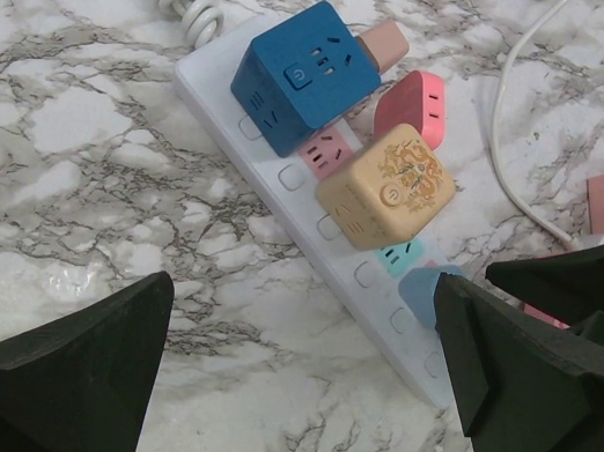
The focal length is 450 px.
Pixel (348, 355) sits 13.1 inches from the camera.
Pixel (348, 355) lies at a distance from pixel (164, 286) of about 8.5 inches.
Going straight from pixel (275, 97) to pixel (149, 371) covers 6.6 inches.
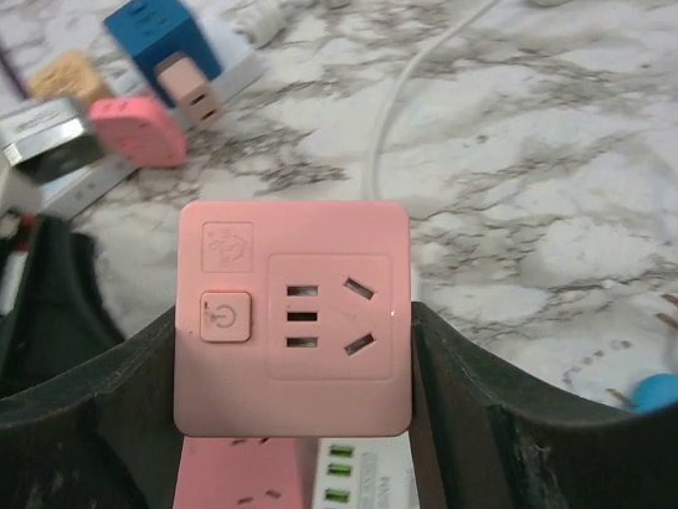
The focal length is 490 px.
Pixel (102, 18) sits 20.8 inches from the camera.
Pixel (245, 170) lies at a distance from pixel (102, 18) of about 11.9 inches.
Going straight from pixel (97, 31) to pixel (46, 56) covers 2.5 inches.
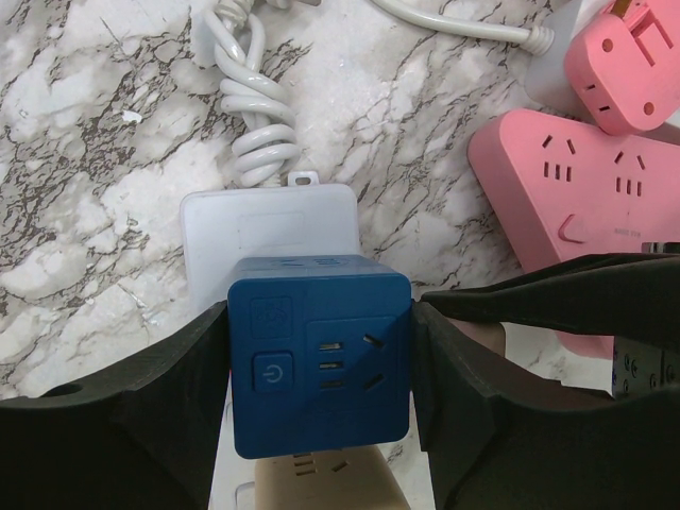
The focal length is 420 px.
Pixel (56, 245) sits 7.7 inches from the camera.
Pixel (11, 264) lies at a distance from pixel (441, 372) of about 8.0 inches.
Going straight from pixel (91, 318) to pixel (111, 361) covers 0.9 inches.
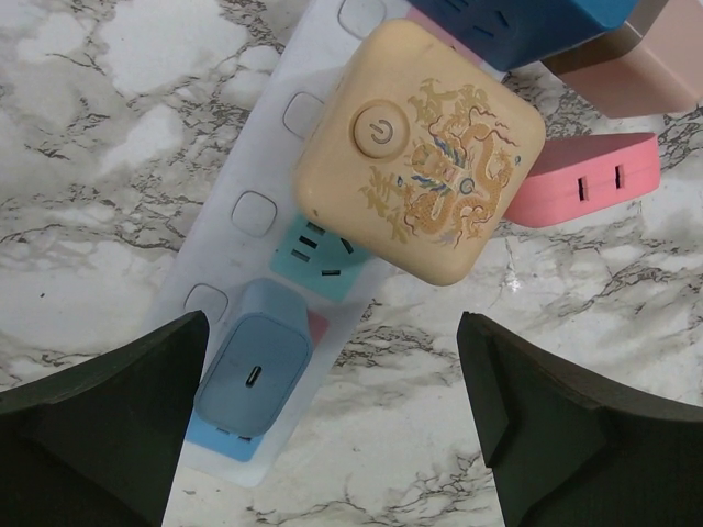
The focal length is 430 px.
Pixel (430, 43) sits 4.1 inches from the camera.
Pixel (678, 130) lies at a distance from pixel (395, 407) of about 8.0 inches.
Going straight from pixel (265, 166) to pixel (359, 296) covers 2.6 inches.
